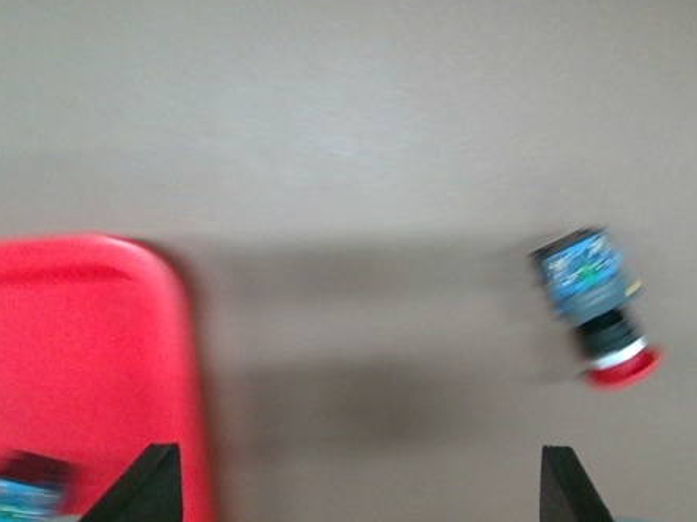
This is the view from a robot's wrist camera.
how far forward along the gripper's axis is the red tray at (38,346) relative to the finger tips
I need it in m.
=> Approx. 0.144 m.
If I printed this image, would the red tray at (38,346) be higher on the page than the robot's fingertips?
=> Yes.
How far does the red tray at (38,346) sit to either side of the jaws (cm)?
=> Just about 17.5 cm left.
